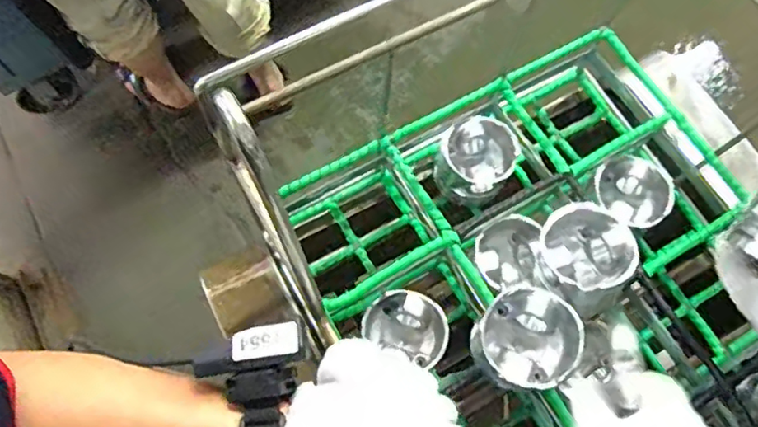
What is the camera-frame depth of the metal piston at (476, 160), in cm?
70.4
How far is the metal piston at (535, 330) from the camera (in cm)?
53.0
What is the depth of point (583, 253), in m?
0.537
